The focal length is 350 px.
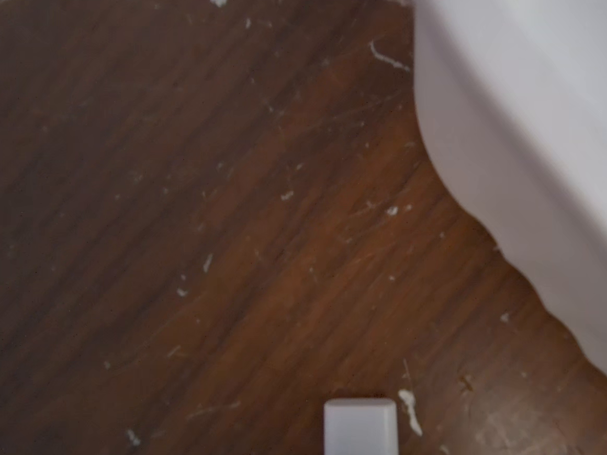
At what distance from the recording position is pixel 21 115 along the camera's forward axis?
123 millimetres

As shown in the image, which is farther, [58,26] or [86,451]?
[58,26]

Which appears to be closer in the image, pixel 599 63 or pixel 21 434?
pixel 599 63

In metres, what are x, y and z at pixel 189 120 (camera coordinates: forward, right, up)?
(0.113, -0.031, 0.027)

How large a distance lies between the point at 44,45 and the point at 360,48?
0.092m

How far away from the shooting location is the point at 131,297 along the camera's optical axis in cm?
10.8

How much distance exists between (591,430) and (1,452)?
0.532 feet

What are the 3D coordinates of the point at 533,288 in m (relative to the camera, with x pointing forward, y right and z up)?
(0.084, 0.062, -0.015)

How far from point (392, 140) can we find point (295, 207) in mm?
32

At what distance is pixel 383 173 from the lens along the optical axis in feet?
0.323

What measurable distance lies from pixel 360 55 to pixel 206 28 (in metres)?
0.045

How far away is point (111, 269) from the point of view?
0.364ft

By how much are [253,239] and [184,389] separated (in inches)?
1.70

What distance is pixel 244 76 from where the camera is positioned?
111 mm

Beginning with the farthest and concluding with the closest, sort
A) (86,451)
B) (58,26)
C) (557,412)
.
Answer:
(58,26) → (86,451) → (557,412)

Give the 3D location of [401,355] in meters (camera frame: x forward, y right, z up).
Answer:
(0.089, 0.027, -0.033)

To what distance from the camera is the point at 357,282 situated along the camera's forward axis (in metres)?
0.095

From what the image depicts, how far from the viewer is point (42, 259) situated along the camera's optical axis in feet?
0.378

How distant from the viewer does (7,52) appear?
127 millimetres

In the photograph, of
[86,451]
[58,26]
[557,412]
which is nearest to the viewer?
[557,412]

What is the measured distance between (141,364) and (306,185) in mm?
66

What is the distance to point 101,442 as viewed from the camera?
10.4cm

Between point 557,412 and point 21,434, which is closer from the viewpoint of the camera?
point 557,412
